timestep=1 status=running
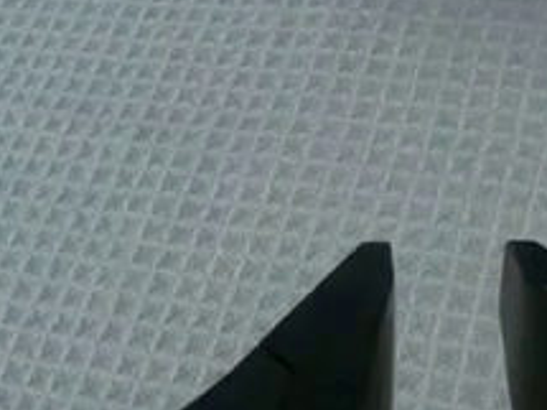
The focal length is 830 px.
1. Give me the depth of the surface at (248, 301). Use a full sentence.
The distance from the camera to the surface at (248, 301) comes out to 20.4 cm.
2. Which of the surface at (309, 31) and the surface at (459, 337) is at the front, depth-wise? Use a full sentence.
Checking the surface at (309, 31) against the surface at (459, 337), the one with less depth is the surface at (459, 337).
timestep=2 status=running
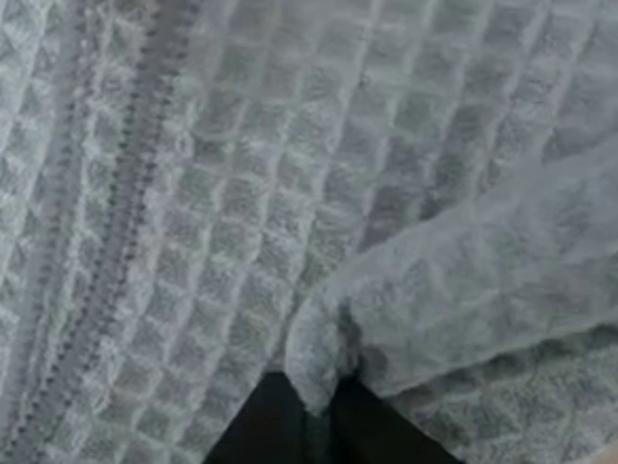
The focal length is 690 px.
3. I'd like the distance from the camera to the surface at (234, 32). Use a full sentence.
Relative to the camera, the surface at (234, 32) sits at a depth of 10.3 cm.
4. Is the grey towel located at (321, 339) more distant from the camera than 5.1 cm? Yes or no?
yes
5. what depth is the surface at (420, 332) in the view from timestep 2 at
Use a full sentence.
The distance from the camera to the surface at (420, 332) in the view from timestep 2 is 10.1 cm.
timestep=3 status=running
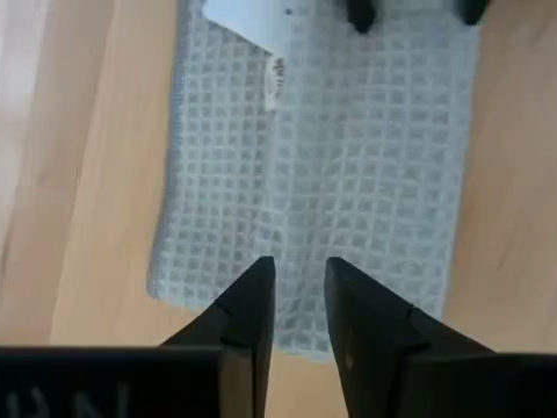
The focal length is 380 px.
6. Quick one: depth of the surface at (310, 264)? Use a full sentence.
Looking through the camera, the surface at (310, 264) is about 16.5 cm away.
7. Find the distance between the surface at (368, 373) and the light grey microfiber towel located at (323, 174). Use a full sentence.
The 3D distance between the surface at (368, 373) and the light grey microfiber towel located at (323, 174) comes to 10.4 cm.
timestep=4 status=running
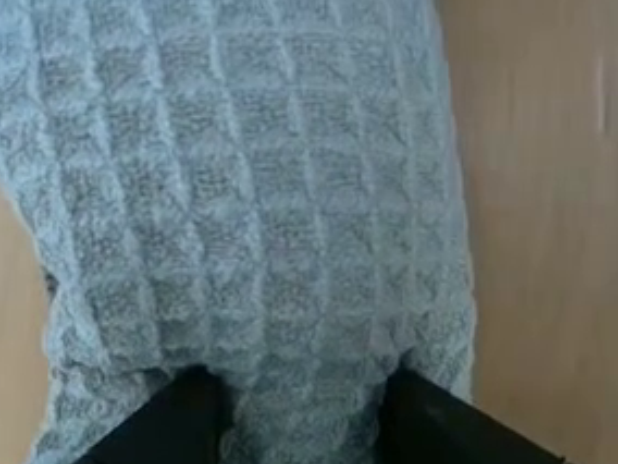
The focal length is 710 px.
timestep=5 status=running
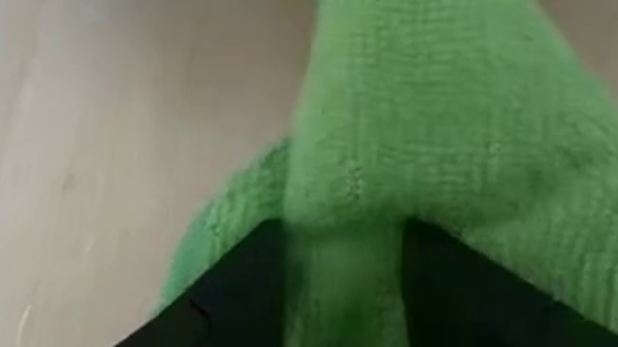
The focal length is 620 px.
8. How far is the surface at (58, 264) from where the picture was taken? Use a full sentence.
Along the camera's viewing axis, the surface at (58, 264) is 13.8 cm out.
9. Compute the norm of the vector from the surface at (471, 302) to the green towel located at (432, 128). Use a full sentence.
The distance separating the surface at (471, 302) and the green towel located at (432, 128) is roughly 3.7 cm.
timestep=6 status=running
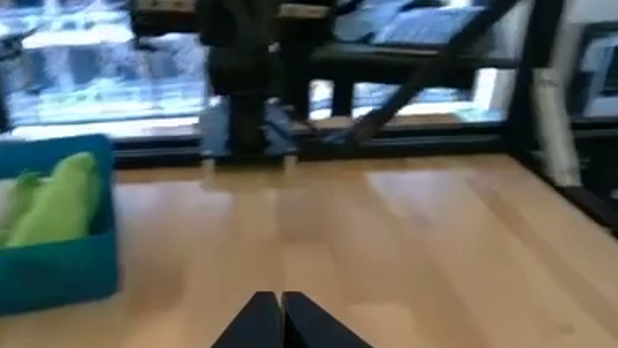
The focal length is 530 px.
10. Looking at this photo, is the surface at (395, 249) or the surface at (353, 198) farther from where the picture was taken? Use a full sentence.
Of the surface at (395, 249) and the surface at (353, 198), the more remote from the camera is the surface at (353, 198).
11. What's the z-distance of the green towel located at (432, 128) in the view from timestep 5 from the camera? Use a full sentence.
The green towel located at (432, 128) in the view from timestep 5 is at a depth of 10.4 cm.
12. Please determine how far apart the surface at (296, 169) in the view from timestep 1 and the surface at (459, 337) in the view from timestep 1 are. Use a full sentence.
A string stretched from the surface at (296, 169) in the view from timestep 1 to the surface at (459, 337) in the view from timestep 1 would measure 6.1 cm.
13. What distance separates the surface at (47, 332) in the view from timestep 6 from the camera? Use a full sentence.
The distance from the camera to the surface at (47, 332) in the view from timestep 6 comes out to 38.5 cm.
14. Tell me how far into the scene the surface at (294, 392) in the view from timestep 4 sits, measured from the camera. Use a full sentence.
Seen from the camera, the surface at (294, 392) in the view from timestep 4 lies at a depth of 9.3 cm.
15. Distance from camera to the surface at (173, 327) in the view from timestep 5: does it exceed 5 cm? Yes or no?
yes
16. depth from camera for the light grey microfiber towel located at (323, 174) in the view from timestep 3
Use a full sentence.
The distance from the camera to the light grey microfiber towel located at (323, 174) in the view from timestep 3 is 16.4 cm.
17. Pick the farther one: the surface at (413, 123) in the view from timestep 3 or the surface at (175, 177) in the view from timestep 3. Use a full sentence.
Between the surface at (413, 123) in the view from timestep 3 and the surface at (175, 177) in the view from timestep 3, the more distant from the lens is the surface at (175, 177) in the view from timestep 3.
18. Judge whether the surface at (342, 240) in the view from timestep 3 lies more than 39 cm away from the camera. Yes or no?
no
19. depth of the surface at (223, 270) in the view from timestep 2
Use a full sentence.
The surface at (223, 270) in the view from timestep 2 appears at a camera distance of 10.6 cm.
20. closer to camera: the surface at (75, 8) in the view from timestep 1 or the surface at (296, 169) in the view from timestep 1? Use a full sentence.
Comparing the surface at (75, 8) in the view from timestep 1 and the surface at (296, 169) in the view from timestep 1, the smaller distance from the camera belongs to the surface at (296, 169) in the view from timestep 1.
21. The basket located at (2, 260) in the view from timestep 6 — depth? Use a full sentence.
The estimated depth of the basket located at (2, 260) in the view from timestep 6 from the camera is 37.9 cm.
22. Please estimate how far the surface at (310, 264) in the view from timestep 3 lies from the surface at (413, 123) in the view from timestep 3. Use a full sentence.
The real-world distance between the surface at (310, 264) in the view from timestep 3 and the surface at (413, 123) in the view from timestep 3 is approximately 7.2 cm.
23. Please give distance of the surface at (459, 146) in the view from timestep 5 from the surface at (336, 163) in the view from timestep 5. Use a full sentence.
The estimated distance from the surface at (336, 163) in the view from timestep 5 to the surface at (459, 146) in the view from timestep 5 is 2.1 cm.
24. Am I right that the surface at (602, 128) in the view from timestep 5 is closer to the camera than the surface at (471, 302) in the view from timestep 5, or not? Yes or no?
no
